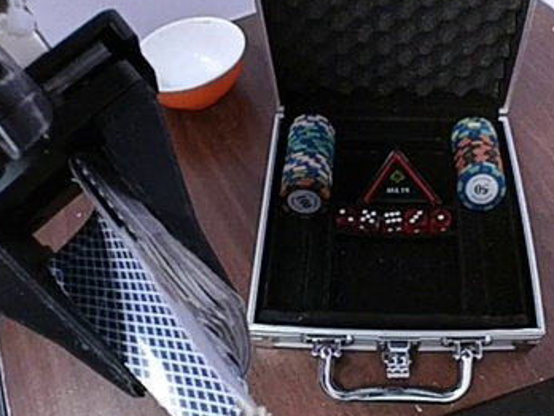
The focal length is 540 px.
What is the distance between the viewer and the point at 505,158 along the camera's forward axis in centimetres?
42.2

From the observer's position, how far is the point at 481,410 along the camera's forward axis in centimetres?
32.8

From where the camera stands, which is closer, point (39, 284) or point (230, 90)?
point (39, 284)

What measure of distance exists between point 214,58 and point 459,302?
341 mm

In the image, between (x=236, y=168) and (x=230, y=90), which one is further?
(x=230, y=90)

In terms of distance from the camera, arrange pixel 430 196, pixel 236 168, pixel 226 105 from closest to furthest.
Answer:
pixel 430 196 → pixel 236 168 → pixel 226 105

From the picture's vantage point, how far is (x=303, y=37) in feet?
1.349

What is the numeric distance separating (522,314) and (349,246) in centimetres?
14.1

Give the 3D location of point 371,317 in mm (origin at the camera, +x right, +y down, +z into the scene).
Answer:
(63, 72, 349)

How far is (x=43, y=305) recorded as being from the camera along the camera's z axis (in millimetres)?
151

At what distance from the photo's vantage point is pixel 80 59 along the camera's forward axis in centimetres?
15.6

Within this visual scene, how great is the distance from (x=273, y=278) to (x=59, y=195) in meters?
0.235

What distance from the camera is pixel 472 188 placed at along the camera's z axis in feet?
1.349

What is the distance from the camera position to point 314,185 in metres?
0.411

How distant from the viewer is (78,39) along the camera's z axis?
0.152 m

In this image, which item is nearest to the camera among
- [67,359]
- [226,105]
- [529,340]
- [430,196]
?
[529,340]

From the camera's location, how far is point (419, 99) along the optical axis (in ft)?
1.485

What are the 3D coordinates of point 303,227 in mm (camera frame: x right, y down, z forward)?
(21, 15, 424)

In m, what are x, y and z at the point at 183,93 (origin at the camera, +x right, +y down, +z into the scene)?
(-0.086, -0.106, 0.489)

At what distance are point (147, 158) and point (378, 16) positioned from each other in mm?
292

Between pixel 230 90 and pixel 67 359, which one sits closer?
pixel 67 359

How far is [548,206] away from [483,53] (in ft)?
0.460

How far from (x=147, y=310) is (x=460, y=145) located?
1.109ft
